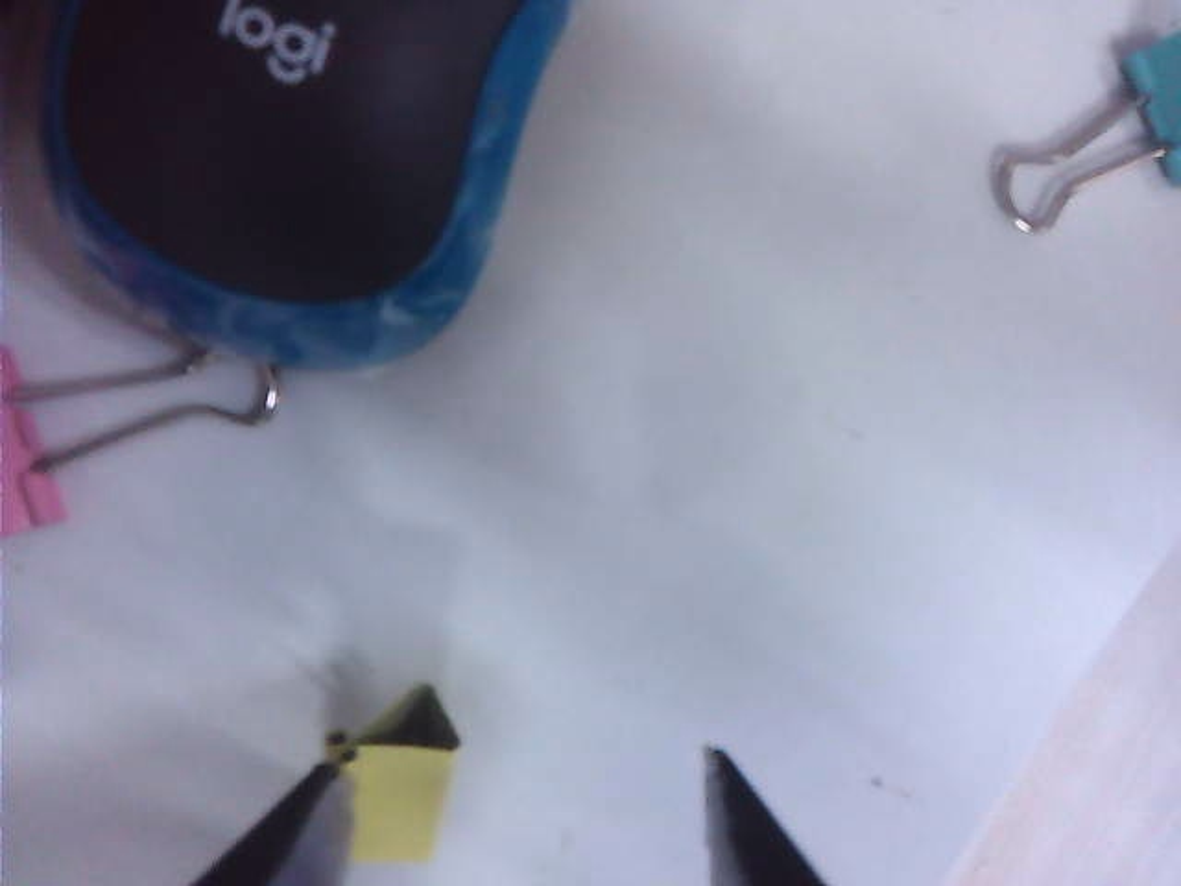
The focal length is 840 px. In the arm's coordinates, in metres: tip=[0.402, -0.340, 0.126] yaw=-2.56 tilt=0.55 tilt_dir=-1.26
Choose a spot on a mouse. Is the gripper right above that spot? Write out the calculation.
Mouse: at (277, 167)
Where the gripper would land: (507, 688)
Error right in the picture ≈ -0.029 m
Error up in the picture ≈ 0.068 m
Picture right, in the arm's axes = (cos(yaw), sin(yaw)) = (cos(-2.56), sin(-2.56)) = (-0.836, -0.549)
Picture up, in the arm's axes = (-sin(yaw), cos(yaw)) = (0.549, -0.836)
Move = error right × picture right + error up × picture up = -0.029 × (-0.836, -0.549) + 0.068 × (0.549, -0.836) = (0.062, -0.041) m
Goal = tip + move = (0.402, -0.340) + (0.062, -0.041) = (0.464, -0.381) m
Length of the move = √(0.062² + (-0.041)²) = 0.074 m
Lined up (within 0.02 m)? 0.074 ≥ 0.02, so no
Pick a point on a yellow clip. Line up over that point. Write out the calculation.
Yellow clip: at (399, 785)
Where the gripper would land: (507, 688)
Error right in the picture ≈ -0.015 m
Error up in the picture ≈ -0.006 m
Picture right, in the arm's axes = (cos(yaw), sin(yaw)) = (cos(-2.56), sin(-2.56)) = (-0.836, -0.549)
Picture up, in the arm's axes = (-sin(yaw), cos(yaw)) = (0.549, -0.836)
Move = error right × picture right + error up × picture up = -0.015 × (-0.836, -0.549) + (-0.006) × (0.549, -0.836) = (0.009, 0.013) m
Goal = tip + move = (0.402, -0.340) + (0.009, 0.013) = (0.411, -0.327) m
Length of the move = √(0.009² + 0.013²) = 0.016 m
Lined up before the move (within 0.02 m)? 0.016 < 0.02, so yes
